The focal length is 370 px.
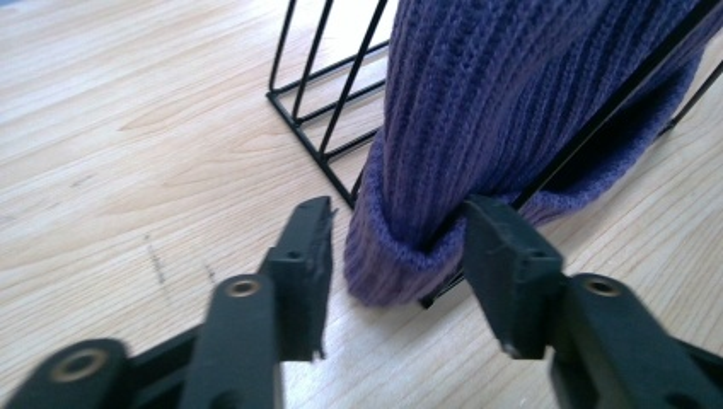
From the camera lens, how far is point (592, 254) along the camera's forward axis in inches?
7.08

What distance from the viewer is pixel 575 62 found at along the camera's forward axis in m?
0.100

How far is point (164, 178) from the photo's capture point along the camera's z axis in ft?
0.672

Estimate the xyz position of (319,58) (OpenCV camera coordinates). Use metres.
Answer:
(-0.029, -0.100, 0.254)

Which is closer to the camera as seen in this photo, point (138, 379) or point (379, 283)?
point (138, 379)

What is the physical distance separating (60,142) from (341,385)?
215 millimetres

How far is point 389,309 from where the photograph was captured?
168 millimetres

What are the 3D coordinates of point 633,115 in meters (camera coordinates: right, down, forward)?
(0.107, -0.035, 0.145)

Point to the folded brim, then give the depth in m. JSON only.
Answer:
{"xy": [384, 263], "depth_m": 0.122}

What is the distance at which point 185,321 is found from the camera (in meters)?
0.166

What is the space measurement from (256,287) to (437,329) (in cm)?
11.6

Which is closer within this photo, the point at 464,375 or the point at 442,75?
the point at 442,75

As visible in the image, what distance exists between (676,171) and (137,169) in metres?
0.302

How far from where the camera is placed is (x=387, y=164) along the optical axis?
0.110 m

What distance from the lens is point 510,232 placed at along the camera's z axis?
0.260 ft

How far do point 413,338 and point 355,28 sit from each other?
0.220m

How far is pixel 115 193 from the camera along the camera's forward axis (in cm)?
20.0

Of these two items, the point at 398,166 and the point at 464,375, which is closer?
the point at 398,166
